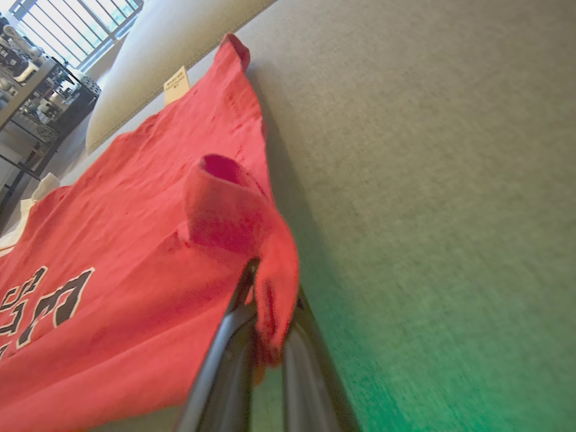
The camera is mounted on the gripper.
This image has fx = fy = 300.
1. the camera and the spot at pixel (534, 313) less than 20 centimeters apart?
Yes
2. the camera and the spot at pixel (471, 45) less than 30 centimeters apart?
Yes
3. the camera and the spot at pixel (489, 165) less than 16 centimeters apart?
Yes
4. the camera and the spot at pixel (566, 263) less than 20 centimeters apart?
Yes
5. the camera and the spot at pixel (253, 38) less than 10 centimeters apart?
No
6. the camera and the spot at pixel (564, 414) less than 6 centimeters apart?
No
